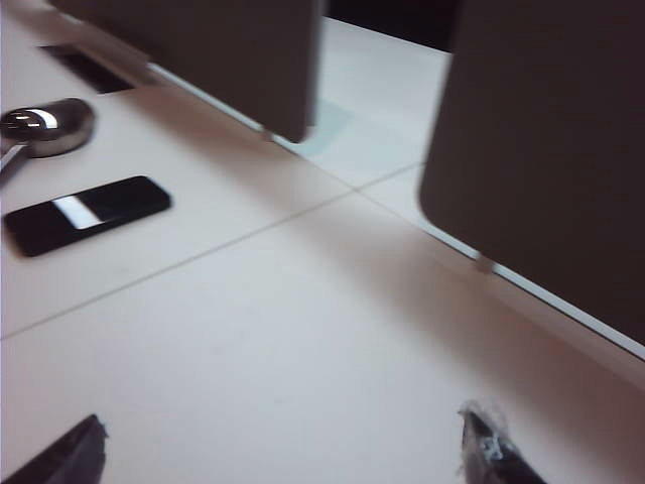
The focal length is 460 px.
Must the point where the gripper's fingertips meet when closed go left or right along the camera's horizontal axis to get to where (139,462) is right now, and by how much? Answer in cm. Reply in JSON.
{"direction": "left", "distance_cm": 11.7}

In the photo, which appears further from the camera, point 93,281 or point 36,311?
point 93,281

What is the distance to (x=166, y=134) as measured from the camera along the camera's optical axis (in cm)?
70.9

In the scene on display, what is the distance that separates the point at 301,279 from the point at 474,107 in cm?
23.2

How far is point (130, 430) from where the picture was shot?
1.066 feet

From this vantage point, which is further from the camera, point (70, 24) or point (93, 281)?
point (70, 24)

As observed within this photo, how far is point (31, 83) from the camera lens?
2.787 ft

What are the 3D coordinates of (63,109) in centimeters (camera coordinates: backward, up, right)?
(-67.8, 19.3, -38.9)

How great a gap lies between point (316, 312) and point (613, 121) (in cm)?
28.6

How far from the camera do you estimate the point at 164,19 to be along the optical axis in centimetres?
79.7

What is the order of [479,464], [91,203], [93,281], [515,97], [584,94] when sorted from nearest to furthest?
[479,464] < [584,94] < [515,97] < [93,281] < [91,203]

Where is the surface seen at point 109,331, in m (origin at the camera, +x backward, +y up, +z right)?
(-0.394, -0.077, -0.187)

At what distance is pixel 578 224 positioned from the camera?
0.393m

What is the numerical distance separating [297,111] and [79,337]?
1.278ft

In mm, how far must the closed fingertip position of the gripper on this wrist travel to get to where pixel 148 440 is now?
273

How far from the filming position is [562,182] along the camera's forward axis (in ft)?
1.280

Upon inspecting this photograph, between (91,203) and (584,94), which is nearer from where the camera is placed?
(584,94)

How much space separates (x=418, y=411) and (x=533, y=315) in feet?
0.554

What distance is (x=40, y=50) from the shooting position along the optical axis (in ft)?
3.308

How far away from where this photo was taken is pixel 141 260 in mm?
469

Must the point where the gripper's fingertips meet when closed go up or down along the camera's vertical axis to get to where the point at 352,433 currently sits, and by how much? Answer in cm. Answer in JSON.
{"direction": "down", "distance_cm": 10.3}

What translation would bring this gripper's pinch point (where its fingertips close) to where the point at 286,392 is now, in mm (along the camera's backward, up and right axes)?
(-262, -81, -24)

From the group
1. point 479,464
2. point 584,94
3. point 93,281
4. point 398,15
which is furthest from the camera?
point 398,15

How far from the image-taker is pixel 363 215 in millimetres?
564

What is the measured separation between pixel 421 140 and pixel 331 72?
36.6cm

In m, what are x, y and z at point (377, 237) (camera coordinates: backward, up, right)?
(-0.529, 0.004, 0.057)

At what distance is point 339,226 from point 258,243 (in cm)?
9.9
